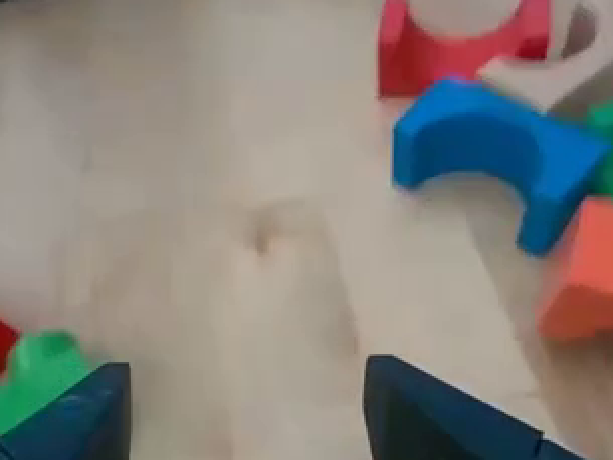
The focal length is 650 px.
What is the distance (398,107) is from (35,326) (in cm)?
17.1

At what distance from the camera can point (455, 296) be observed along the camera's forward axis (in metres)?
0.23

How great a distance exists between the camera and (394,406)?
0.09 metres

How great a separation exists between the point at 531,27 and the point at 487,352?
12.1 centimetres

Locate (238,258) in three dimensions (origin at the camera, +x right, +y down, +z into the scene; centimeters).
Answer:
(-2.6, 1.1, 24.4)

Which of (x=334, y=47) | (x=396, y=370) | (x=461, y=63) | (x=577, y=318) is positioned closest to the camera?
(x=396, y=370)

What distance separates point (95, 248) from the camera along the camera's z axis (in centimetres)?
25.5

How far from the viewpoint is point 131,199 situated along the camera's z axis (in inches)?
10.57

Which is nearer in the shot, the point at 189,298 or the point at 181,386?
the point at 181,386

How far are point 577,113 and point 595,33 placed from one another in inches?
1.27

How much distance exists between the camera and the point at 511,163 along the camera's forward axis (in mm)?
242

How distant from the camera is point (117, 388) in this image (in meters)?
0.09

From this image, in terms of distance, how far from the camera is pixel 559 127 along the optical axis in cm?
22.6

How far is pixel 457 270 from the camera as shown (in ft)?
0.76

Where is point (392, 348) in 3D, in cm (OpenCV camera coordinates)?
(2.7, 3.9, 21.6)

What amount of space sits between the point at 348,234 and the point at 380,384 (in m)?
0.15

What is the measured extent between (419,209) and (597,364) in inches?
3.05

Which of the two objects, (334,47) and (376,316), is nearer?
(376,316)

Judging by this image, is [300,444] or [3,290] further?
[3,290]

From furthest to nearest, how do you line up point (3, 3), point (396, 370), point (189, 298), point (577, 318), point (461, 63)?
point (3, 3), point (461, 63), point (189, 298), point (577, 318), point (396, 370)

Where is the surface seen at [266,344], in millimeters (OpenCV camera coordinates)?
(-14, 39, 221)

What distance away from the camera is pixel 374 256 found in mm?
239

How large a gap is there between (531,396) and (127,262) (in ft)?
0.48
